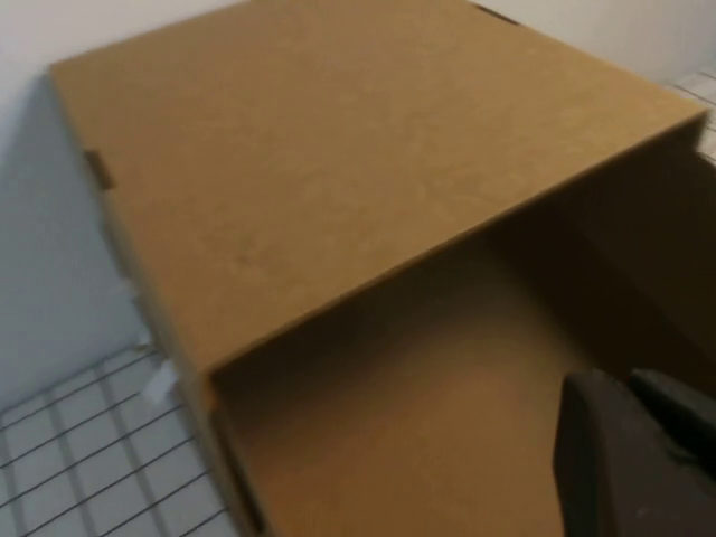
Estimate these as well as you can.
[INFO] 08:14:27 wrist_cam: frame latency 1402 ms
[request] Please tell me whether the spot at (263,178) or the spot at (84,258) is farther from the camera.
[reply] Of the spot at (263,178) and the spot at (84,258), the camera is farther from the spot at (84,258).
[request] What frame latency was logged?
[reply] 1402 ms
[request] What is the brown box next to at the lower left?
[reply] White tiles with grey lines
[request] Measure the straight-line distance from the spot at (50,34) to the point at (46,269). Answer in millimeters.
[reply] The direct distance between the spot at (50,34) and the point at (46,269) works out to 209 mm.
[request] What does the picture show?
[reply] A brown box-like container with an open, empty-looking interior, seen up close from above, with a dark gripper at the lower right edge.
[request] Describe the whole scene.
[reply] A large brown, cardboard-like box fills most of the view, with a flat panel across its top and a shadowed opening below it. Pale tiles with grey lines show at the lower left, and a plain pale surface is behind the box. A dark, blurry gripper part reaches in at the lower right.
